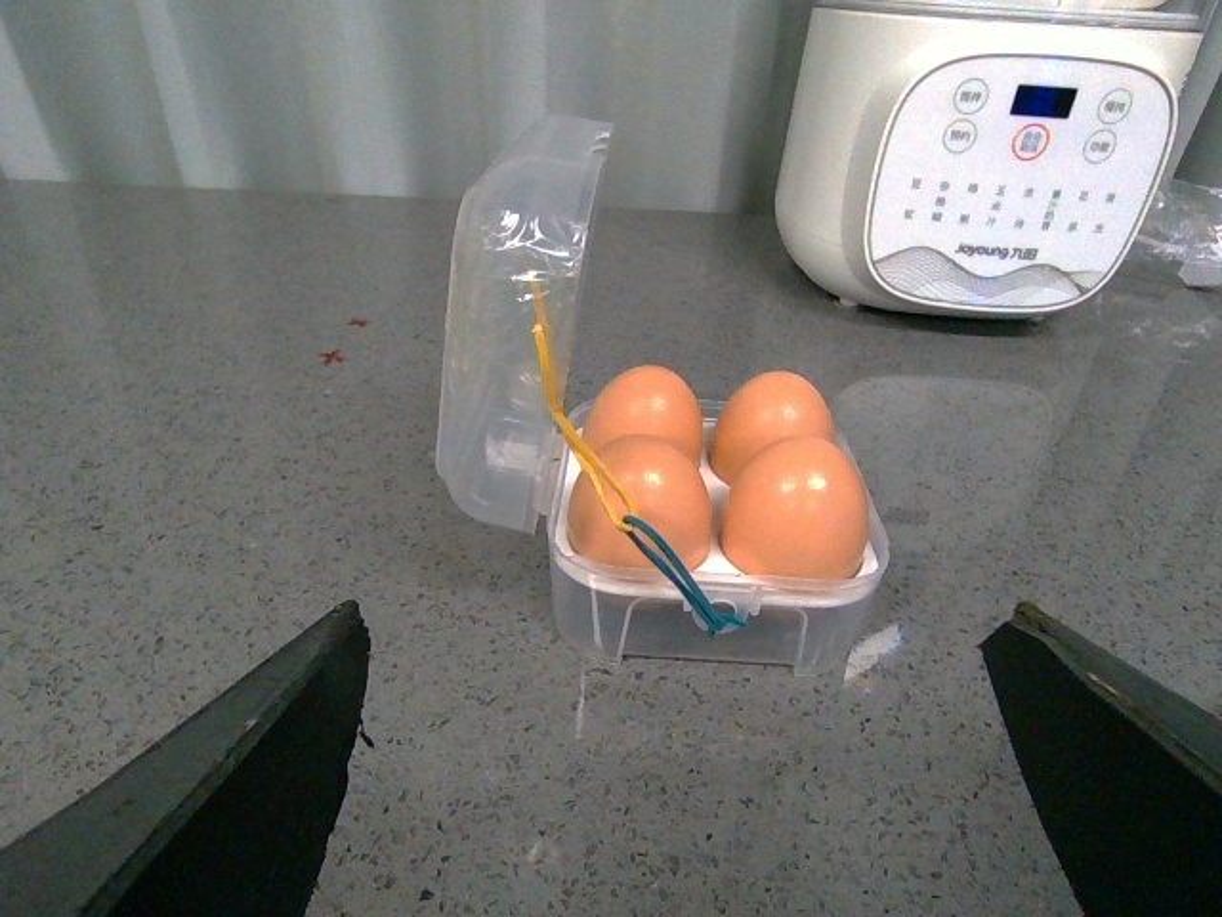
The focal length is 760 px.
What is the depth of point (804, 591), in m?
0.211
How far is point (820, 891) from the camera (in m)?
0.176
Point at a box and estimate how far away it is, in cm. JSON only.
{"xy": [506, 467], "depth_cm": 20.0}
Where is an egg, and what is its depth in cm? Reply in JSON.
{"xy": [795, 520], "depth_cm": 21.0}
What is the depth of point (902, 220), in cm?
42.5
